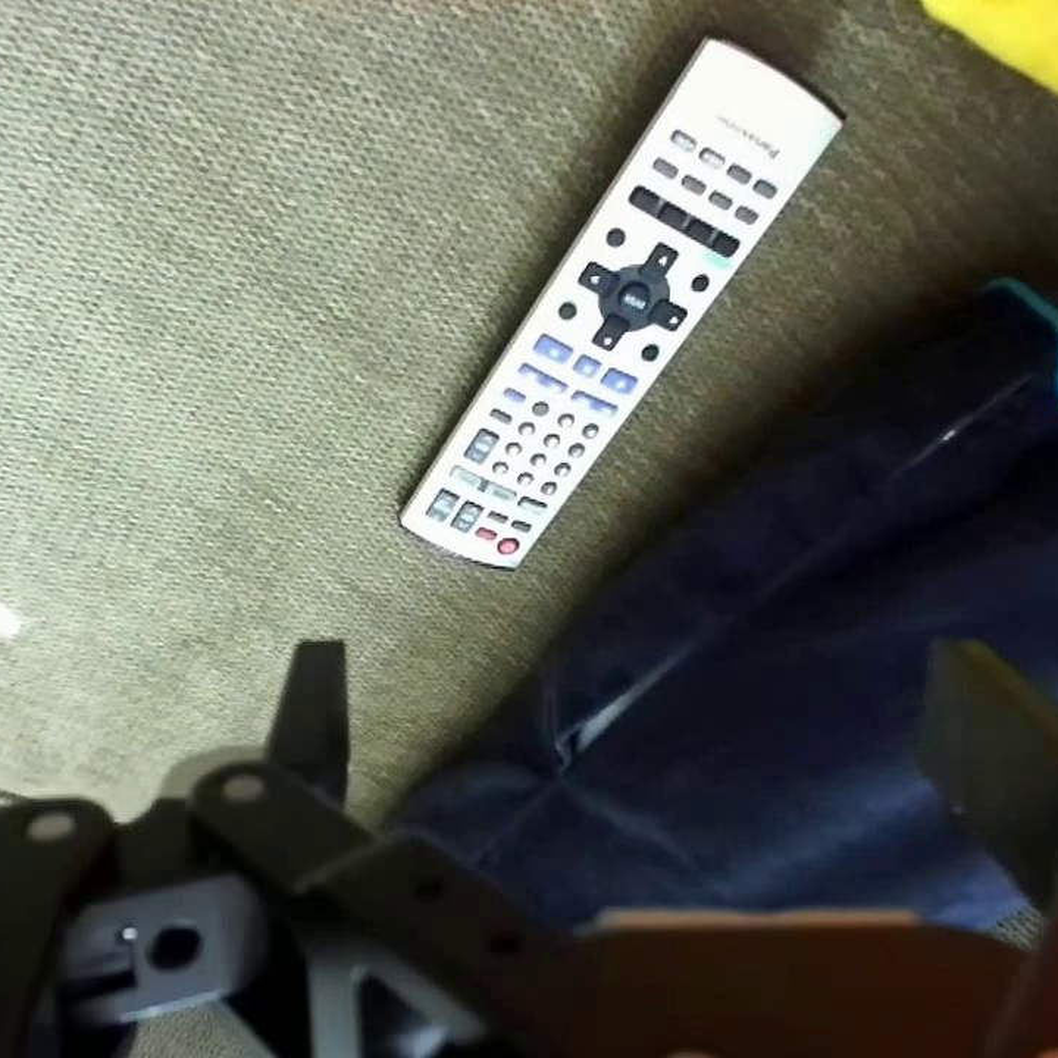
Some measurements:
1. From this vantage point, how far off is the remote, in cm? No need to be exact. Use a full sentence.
The range from the camera to the remote is 31 cm.
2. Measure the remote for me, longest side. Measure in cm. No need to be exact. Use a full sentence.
Measured along its longest side, the remote is about 19 cm.
